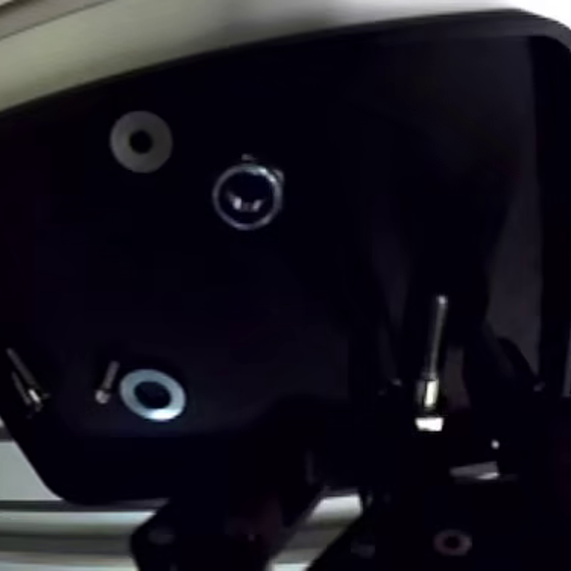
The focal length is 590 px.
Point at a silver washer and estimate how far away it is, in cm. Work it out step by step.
Pixel: (143, 375)
Endpoints: (121, 379), (183, 410)
Size in pixels = √((183 − 121)² + (410 − 379)²) = 69 px
Actual size ≈ 2.4 cm
Distance = focal length × actual size ÷ size in pixels = 590 × 2.4 ÷ 69 = 20.5 cm
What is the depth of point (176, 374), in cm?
18.8
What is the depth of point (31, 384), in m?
0.183
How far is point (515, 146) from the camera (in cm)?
14.8
